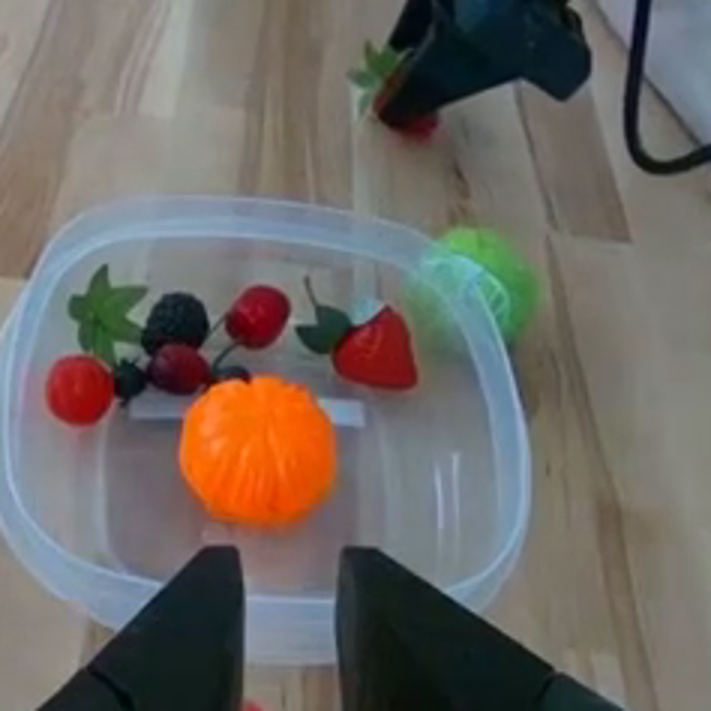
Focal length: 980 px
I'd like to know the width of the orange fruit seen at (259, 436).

roughly 5.0 centimeters

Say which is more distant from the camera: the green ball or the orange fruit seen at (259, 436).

That's the green ball.

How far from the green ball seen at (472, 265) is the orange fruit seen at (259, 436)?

roughly 12.3 centimeters

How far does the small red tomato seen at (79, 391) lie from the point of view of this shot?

Close to 34.3 centimeters.

